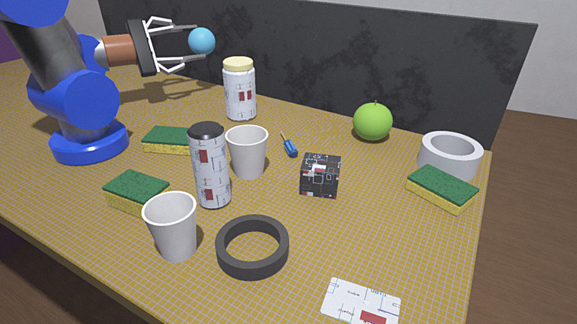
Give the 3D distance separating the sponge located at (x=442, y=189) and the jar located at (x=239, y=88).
Around 45.5 cm.

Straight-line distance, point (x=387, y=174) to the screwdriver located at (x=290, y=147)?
Somewhere around 19.2 cm.

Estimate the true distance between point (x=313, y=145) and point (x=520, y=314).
Straight line: 98.4 cm.

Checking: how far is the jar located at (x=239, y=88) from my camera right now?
Estimated at 75.8 cm.

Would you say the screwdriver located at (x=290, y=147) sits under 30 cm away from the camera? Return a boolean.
False

